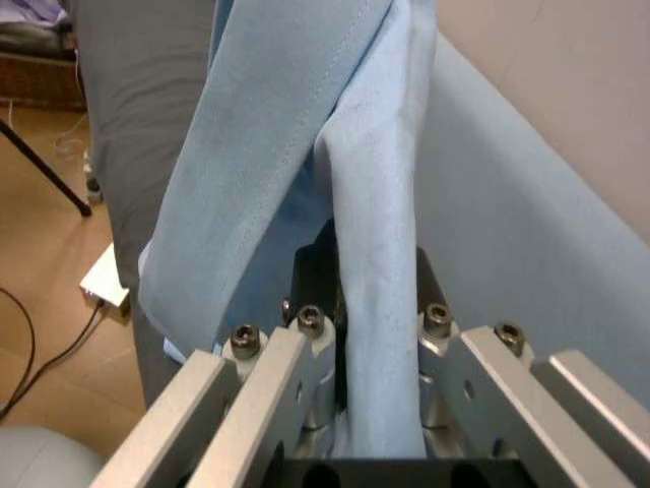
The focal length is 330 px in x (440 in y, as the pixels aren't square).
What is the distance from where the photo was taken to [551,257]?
1.908 feet

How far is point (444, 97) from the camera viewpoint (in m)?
0.720

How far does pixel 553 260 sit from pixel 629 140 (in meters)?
0.182

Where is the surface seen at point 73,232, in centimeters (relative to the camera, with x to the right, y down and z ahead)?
(-90.0, -3.4, 119.1)

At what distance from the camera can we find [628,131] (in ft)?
1.753

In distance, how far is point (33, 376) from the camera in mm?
982

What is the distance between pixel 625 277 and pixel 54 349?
142.3cm

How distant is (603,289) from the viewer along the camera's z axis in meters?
0.529

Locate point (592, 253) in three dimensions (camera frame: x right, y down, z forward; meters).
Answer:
(0.454, 0.011, 0.546)

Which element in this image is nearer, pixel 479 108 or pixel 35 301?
pixel 479 108

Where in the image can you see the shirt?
[378,296]

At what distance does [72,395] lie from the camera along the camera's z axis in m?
0.965

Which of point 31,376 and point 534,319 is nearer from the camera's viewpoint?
point 534,319

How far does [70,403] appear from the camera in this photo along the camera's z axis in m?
0.956

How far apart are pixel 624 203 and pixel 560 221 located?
0.102 meters

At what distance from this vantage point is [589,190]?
586mm

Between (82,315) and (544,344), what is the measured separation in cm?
127.4
